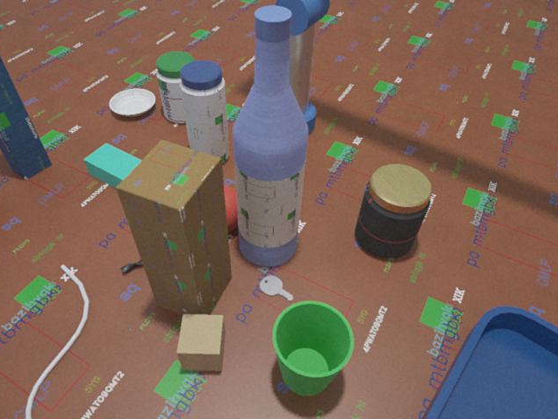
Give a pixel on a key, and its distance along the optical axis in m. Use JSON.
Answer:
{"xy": [274, 287], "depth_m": 0.521}

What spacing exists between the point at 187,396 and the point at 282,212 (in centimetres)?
21.4

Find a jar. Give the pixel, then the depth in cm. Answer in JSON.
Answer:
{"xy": [205, 107], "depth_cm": 57.8}

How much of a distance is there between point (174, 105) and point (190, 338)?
41.3 cm

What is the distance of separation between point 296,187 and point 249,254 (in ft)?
0.413

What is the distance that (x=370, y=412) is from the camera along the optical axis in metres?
0.433

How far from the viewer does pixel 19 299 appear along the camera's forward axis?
500mm

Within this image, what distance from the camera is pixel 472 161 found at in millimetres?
693

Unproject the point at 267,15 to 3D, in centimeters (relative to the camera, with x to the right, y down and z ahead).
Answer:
(-1.0, -15.5, 34.5)

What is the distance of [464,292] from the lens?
0.530 meters

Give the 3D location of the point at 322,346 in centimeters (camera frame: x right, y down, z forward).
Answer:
(4.5, 14.4, 45.7)

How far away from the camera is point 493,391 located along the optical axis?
0.449 metres

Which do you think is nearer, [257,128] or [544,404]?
[257,128]

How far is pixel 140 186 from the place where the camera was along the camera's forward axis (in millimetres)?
358

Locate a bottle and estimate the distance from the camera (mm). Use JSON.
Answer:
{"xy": [269, 148], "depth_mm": 405}

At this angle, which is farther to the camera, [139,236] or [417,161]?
[417,161]

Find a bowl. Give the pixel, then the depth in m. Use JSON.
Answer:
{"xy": [132, 102], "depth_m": 0.767}

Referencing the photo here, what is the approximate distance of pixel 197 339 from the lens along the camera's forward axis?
43.2 cm

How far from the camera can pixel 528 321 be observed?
0.474 metres

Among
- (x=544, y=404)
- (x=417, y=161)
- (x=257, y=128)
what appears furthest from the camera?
(x=417, y=161)

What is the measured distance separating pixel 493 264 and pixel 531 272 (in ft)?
0.149
